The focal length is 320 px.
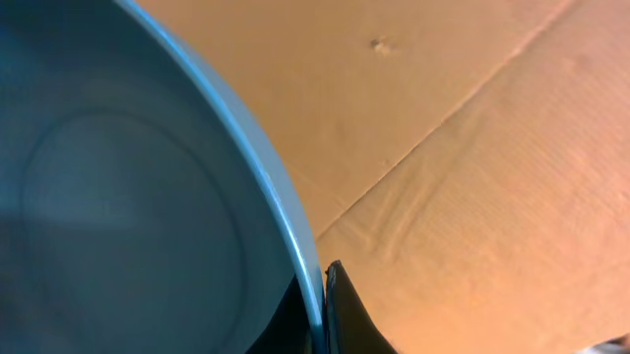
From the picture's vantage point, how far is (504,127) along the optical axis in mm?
356

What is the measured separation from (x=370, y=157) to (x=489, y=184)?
0.15 meters

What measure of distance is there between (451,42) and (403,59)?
0.05m

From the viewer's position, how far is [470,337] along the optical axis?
1.663ft

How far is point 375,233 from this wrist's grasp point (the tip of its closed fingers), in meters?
0.39

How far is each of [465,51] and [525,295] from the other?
1.143 feet

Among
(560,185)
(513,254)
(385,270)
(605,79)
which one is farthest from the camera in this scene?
(385,270)

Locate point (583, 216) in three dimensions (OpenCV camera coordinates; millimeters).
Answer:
(321, 49, 375)

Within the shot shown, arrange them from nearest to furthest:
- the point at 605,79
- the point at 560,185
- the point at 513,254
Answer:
the point at 605,79, the point at 560,185, the point at 513,254

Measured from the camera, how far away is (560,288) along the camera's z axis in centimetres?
42.5

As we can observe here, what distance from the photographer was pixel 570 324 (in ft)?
1.47

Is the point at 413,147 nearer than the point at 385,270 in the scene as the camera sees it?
Yes

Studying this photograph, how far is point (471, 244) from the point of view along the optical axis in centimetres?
43.1

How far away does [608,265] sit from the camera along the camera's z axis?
0.39m

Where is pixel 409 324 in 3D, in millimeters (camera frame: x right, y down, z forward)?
(162, 246, 525)

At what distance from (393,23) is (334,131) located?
5.52 inches

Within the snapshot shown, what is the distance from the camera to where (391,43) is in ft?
1.13

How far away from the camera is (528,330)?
47.2cm

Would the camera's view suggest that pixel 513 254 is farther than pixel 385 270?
No

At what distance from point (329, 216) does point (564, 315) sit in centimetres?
35.6

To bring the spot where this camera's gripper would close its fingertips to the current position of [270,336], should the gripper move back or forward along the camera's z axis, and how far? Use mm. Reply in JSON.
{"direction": "back", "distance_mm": 38}

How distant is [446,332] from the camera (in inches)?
20.29

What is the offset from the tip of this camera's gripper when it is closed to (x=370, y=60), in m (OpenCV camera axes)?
(0.066, -0.164, 0.263)

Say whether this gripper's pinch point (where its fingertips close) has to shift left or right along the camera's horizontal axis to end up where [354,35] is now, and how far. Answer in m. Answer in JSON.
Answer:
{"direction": "right", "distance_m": 0.047}

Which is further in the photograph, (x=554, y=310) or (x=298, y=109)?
(x=554, y=310)

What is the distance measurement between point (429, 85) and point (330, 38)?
12.2 centimetres

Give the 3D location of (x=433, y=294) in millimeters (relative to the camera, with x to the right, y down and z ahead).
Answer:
(186, 183, 487)
